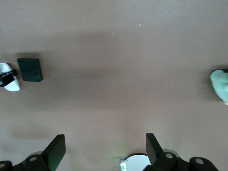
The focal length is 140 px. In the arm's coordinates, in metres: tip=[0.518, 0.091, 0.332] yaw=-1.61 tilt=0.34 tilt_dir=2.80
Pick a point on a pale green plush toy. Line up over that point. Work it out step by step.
Pale green plush toy: at (221, 86)
Going straight down, the gripper lands at: (120, 61)
Gap right in the picture ≈ 0.302 m
Gap up in the picture ≈ -0.050 m
Picture right, in the arm's axes = (cos(yaw), sin(yaw)) = (cos(-1.61), sin(-1.61)) = (-0.039, -0.999)
Picture up, in the arm's axes = (-sin(yaw), cos(yaw)) = (0.999, -0.039)
Move = gap right · picture right + gap up · picture up = 0.302 · (-0.039, -0.999) + (-0.050) · (0.999, -0.039) = (-0.062, -0.300) m
Goal = tip + move = (0.518, 0.091) + (-0.062, -0.300) = (0.456, -0.209) m
Distance to move = √((-0.062)² + (-0.300)²) = 0.306 m
Lined up before the move (within 0.02 m)? 0.306 ≥ 0.02, so no
